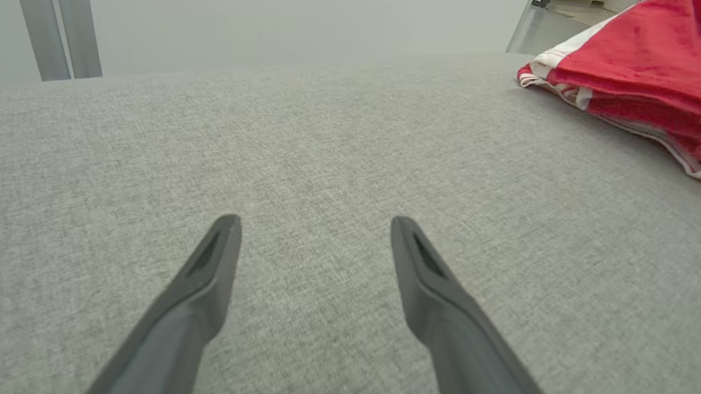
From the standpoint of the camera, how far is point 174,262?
0.12m

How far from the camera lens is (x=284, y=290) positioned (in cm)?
11.8

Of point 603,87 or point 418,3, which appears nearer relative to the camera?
point 603,87

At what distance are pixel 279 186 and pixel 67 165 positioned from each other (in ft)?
0.29

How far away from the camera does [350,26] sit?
0.70 m

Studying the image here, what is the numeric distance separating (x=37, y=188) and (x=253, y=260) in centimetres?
9.0

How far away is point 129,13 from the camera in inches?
18.58

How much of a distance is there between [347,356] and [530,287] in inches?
3.15

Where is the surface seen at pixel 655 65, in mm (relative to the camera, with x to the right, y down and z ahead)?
(206, -89, 274)

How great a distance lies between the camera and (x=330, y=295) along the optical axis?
121 millimetres

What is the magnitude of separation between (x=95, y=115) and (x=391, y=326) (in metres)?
0.18

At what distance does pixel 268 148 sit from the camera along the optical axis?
18.3cm

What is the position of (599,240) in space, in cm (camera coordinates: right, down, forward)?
(11.3, 2.0, 18.3)

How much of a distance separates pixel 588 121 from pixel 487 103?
0.08m

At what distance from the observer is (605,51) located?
29.8cm

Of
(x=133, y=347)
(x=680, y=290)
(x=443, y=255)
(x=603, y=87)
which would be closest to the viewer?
(x=133, y=347)

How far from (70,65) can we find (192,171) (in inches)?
18.42

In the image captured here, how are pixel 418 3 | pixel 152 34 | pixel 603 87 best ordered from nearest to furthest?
pixel 603 87
pixel 152 34
pixel 418 3

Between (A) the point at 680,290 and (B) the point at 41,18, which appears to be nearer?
(A) the point at 680,290

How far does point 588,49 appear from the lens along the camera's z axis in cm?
30.8

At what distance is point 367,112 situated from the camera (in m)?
0.24

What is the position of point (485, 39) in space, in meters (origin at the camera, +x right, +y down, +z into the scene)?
(0.324, -0.381, 0.958)

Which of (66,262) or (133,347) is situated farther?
(66,262)
